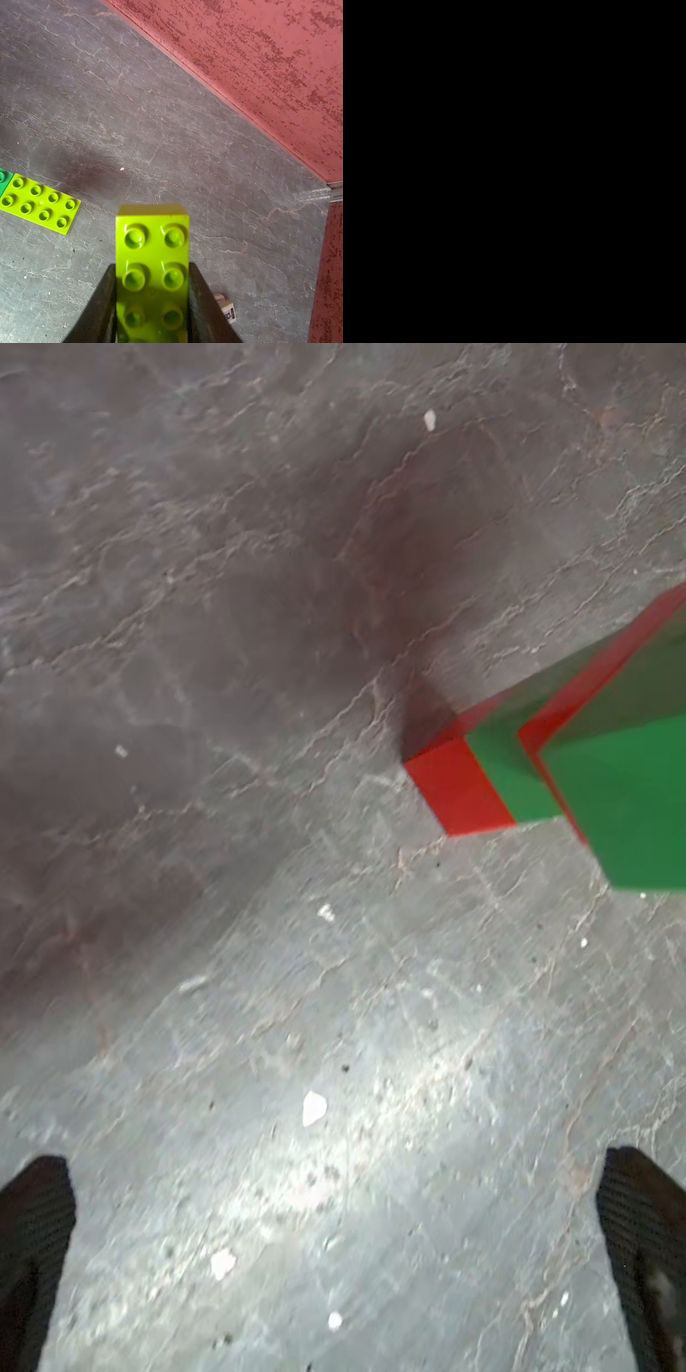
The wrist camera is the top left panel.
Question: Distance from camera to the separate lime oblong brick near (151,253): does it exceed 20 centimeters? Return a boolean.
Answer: false

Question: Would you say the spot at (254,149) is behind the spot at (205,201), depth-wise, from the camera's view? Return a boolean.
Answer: true

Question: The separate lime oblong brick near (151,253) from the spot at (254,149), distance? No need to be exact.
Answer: Roughly 45 centimeters.

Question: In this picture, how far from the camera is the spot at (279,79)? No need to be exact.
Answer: Somewhere near 42 centimeters.

